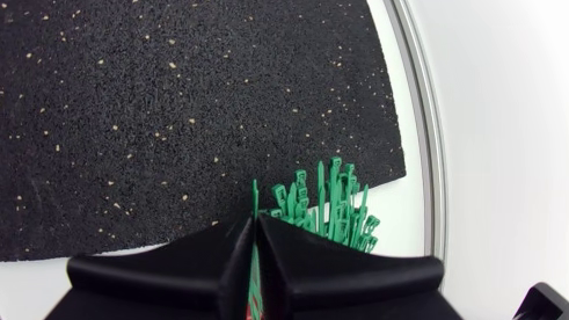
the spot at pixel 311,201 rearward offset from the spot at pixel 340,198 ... 90 millimeters.
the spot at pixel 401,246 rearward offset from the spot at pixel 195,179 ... 178 millimeters.
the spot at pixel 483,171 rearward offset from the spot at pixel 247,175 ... 116 millimeters.
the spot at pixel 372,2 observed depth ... 415 millimeters.
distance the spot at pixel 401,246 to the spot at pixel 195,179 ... 364 millimeters.
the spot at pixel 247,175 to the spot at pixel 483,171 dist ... 416 millimeters.
